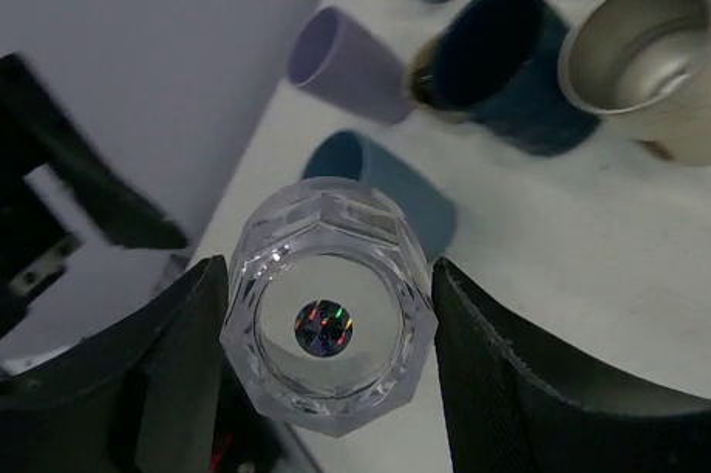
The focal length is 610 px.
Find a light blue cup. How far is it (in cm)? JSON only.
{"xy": [350, 156], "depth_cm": 43.9}
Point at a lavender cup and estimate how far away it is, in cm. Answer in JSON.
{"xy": [340, 64], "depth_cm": 49.4}
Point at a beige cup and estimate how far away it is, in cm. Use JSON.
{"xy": [653, 64], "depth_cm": 34.6}
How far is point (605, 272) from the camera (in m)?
0.35
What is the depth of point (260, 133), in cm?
78.2
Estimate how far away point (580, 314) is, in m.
0.35
